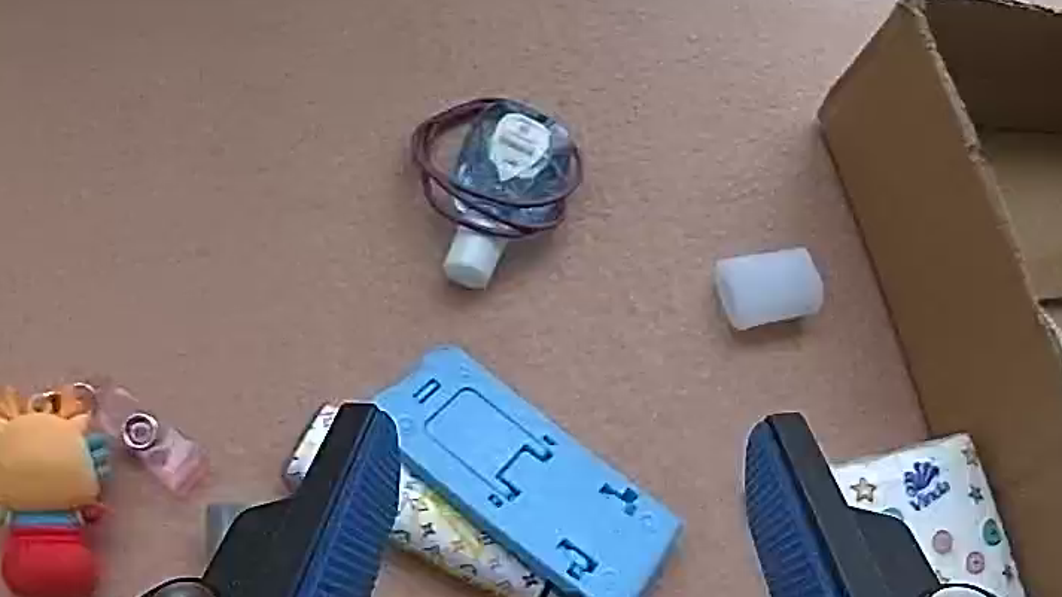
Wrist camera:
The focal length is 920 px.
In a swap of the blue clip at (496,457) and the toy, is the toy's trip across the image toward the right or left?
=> right
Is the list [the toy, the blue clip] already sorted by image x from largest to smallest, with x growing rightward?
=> no
